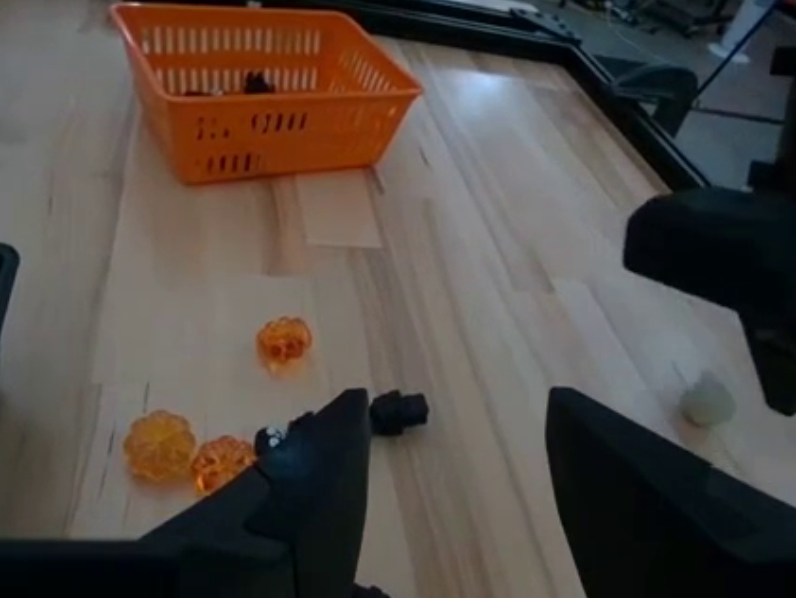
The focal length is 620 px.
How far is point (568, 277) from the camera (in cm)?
35.9
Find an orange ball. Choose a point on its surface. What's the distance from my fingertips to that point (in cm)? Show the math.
Where the fingertips would meet: pixel (457, 415), depth ≈ 10.9 cm
Orange ball: pixel (157, 445), depth ≈ 20.8 cm
Ahead = object depth − fingertip depth = 20.8 − 10.9 = 9.9 cm
Right of the fingertips ≈ -9.2 cm
Down from the fingertips ≈ 2.7 cm
Total distance = √(ahead² + right² + down²) = √(9.9² + (-9.2)² + 2.7²) = 13.8 cm
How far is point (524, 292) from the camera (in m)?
0.338
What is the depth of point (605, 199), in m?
0.442
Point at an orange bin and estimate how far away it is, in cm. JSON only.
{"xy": [233, 135], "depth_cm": 32.2}
